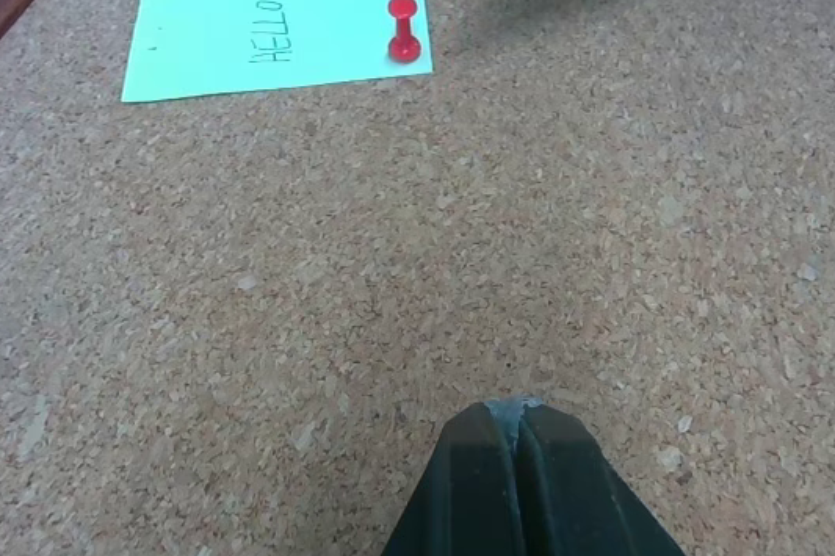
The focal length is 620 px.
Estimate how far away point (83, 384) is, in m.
0.114
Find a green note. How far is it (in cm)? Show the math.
Location: (206, 41)
Edge pixels: (132, 44), (428, 44)
Apparent span = 428 - 132 = 296 px
Physical span ≈ 7.9 cm
Depth = focal length * physical span / apparent span = 620 * 7.9 / 296 = 16.5 cm
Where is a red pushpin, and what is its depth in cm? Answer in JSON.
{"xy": [403, 49], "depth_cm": 15.1}
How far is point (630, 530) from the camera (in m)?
0.069
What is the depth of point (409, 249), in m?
0.125
